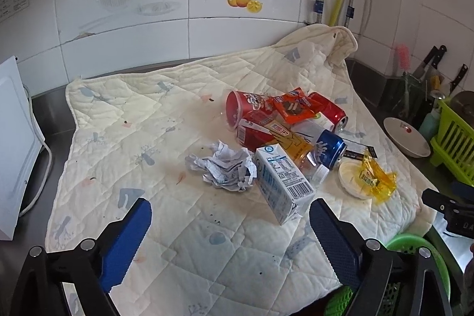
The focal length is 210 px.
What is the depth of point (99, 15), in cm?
34.2
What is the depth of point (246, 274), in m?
0.23
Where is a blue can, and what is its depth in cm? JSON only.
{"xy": [330, 147], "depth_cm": 34.5}
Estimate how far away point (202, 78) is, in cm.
51.2
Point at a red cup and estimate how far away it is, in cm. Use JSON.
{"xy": [241, 104], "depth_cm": 41.3}
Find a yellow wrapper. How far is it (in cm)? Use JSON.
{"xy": [379, 184], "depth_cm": 29.4}
